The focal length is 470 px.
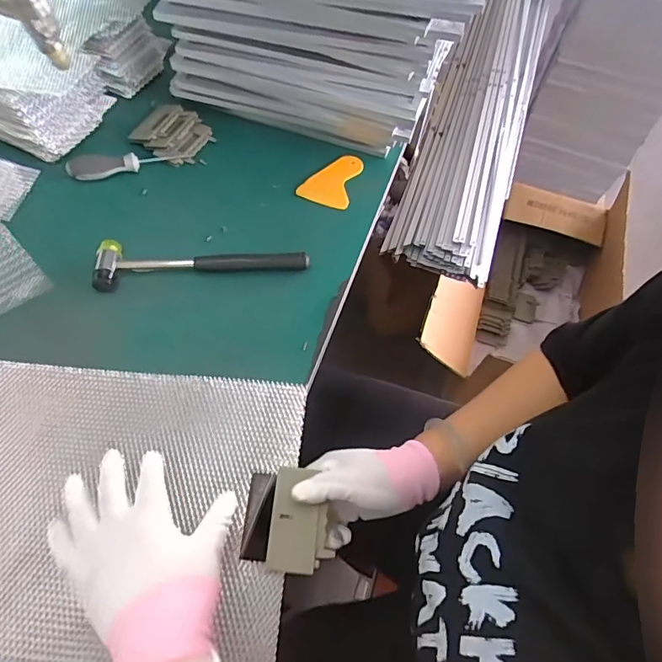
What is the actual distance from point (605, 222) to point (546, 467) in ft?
3.32

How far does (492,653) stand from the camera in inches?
9.76

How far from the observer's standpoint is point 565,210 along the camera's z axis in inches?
44.46

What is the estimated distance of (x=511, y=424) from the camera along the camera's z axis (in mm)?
436

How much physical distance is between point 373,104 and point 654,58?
103.6 cm

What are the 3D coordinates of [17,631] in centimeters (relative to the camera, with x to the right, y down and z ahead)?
(-24.8, 23.7, 37.4)

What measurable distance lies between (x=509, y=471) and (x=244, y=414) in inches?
10.15

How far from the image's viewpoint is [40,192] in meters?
0.60

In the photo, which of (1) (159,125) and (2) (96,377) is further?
(1) (159,125)

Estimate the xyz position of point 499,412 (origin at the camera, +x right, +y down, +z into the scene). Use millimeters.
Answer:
(158, 77, 446)

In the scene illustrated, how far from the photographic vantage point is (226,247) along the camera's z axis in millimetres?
584

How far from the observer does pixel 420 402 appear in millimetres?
693

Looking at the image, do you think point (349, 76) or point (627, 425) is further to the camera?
point (349, 76)

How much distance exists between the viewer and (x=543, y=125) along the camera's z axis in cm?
144.8

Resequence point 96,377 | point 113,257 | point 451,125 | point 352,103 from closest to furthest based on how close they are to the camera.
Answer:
1. point 96,377
2. point 113,257
3. point 352,103
4. point 451,125

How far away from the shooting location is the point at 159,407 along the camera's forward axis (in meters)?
0.47

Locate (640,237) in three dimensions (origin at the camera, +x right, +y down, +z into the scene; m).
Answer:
(1.033, -0.313, 1.581)

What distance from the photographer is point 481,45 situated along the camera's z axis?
0.97 meters

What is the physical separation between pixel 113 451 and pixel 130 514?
0.229ft

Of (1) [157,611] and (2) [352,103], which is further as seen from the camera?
(2) [352,103]

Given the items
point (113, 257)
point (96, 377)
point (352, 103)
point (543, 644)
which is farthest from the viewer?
point (352, 103)

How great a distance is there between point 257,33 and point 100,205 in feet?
0.95

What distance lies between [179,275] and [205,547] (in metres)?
0.31
